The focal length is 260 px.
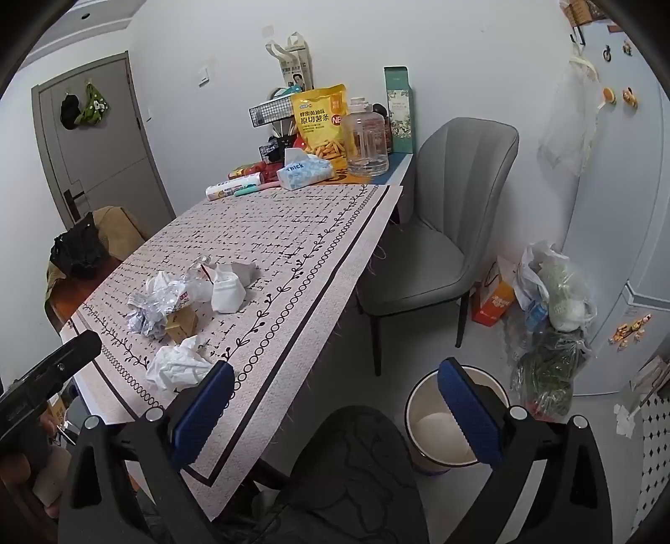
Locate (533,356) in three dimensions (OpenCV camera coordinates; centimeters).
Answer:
(73.3, 25.5, 71.7)

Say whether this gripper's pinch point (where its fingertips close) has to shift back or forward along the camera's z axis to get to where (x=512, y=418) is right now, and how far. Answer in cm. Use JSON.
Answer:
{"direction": "back", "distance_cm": 6.8}

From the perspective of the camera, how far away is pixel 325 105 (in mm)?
668

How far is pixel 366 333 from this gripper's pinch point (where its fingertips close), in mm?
1075

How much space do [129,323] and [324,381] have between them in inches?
34.67

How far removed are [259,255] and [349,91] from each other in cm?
87.3

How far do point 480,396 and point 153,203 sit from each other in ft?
7.51

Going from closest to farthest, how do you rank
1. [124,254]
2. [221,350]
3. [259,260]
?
1. [221,350]
2. [259,260]
3. [124,254]

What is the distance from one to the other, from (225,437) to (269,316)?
15.4 centimetres

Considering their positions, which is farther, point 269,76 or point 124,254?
point 269,76

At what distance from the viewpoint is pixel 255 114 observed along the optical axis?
0.90 metres

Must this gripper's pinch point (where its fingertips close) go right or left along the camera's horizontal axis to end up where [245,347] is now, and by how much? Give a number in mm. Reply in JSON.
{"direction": "left", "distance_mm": 103}

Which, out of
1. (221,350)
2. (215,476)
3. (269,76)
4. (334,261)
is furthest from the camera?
(269,76)

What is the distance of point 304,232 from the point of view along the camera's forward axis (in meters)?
0.46

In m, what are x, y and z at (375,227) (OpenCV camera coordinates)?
(0.070, -0.104, 0.437)

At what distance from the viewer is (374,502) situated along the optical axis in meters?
0.23

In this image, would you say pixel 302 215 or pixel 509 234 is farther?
pixel 509 234

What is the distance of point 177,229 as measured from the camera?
632 mm

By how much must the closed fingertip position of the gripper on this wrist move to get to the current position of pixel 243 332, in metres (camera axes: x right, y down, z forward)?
(-0.112, 0.018, 0.163)

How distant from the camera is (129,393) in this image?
23.1 centimetres

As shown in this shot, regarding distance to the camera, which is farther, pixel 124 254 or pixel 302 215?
pixel 124 254

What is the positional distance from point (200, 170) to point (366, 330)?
1444mm

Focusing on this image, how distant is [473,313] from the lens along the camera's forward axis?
1.11 m

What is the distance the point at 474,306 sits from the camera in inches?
44.00

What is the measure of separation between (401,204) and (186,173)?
4.852 feet

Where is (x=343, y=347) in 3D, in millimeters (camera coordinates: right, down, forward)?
(36, 273, 1145)

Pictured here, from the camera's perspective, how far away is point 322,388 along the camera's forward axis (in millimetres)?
1016
